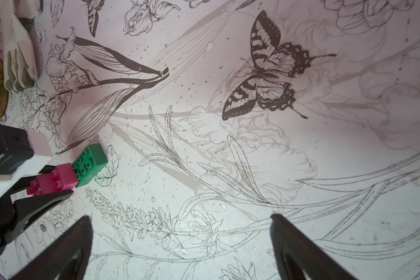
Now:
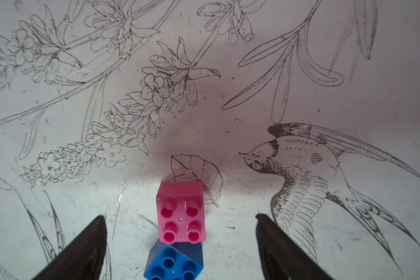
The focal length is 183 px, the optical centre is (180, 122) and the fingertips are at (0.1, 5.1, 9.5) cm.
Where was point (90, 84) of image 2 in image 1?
[186, 261]
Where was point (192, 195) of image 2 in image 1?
out of view
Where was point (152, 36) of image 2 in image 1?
[231, 252]
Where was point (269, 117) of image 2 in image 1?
out of view
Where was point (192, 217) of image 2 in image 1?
out of view
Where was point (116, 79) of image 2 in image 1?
[203, 267]
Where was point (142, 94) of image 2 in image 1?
out of view
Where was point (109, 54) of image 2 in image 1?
[200, 249]
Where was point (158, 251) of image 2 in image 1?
out of view
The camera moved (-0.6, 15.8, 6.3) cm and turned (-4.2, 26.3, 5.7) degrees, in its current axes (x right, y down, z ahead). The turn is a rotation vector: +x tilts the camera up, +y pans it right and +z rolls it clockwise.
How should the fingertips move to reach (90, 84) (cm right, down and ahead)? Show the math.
In image 1: (186, 261)
Lens distortion: small, but non-square pixels can throw off triangulation
Depth ~ 13.4 cm
Right of the camera ~ -6.6 cm
Down from the camera ~ -2.5 cm
From the fingertips = (right, down, depth) - fingertips = (-6.6, -2.5, 13.4) - (0.1, 5.1, 9.5) = (-6.7, -7.6, 3.9) cm
Between the fingers? no
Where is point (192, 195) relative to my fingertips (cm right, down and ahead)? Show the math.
In image 1: out of view, so can't triangulate
Depth ~ 12.2 cm
Right of the camera ~ 0.8 cm
Down from the camera ~ 4.6 cm
From the fingertips = (right, down, depth) - fingertips = (0.8, 4.6, 12.2) - (0.1, 5.1, 9.5) = (0.7, -0.5, 2.7) cm
Between the fingers? no
